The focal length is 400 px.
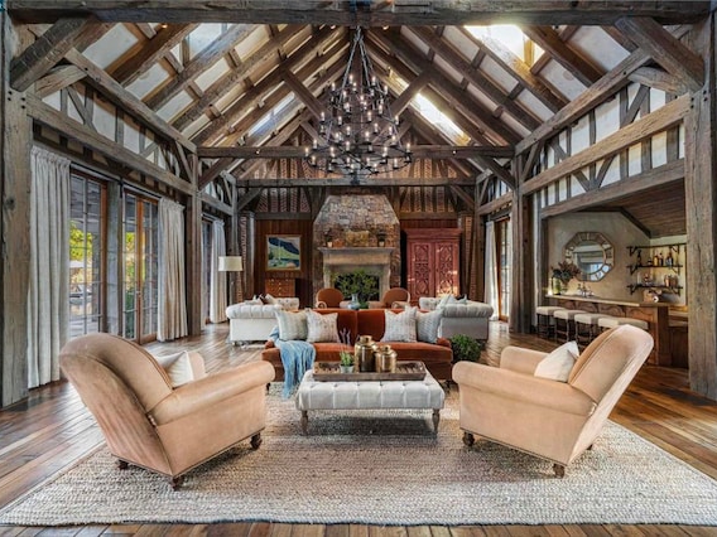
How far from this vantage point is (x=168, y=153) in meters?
7.64

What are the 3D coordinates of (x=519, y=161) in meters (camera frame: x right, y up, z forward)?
(3.37, 2.23, 8.44)

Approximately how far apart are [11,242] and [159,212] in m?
3.71

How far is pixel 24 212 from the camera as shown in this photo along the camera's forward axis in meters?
3.91

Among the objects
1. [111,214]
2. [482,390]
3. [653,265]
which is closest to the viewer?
[482,390]

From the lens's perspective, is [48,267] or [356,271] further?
[356,271]

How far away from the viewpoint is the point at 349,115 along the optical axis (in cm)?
564

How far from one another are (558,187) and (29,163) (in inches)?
307

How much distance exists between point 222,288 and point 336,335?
7.05 m

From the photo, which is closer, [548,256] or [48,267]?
[48,267]

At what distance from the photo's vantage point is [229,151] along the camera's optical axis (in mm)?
8470

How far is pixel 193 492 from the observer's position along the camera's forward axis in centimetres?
231

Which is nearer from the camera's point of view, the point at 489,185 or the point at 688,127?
the point at 688,127

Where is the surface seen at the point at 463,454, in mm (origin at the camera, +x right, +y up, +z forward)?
(722, -1275, 2767)

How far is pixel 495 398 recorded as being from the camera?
2.70 m

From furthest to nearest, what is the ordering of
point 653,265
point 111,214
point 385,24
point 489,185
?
1. point 489,185
2. point 653,265
3. point 111,214
4. point 385,24

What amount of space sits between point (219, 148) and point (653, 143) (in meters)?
7.47

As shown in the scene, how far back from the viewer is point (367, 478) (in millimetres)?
2441

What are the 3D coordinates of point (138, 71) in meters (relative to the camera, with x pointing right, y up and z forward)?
(-2.91, 2.61, 5.36)

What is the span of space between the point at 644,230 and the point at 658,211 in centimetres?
95

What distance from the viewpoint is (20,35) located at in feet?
13.1

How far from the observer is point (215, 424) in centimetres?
252

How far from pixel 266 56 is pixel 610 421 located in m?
6.95
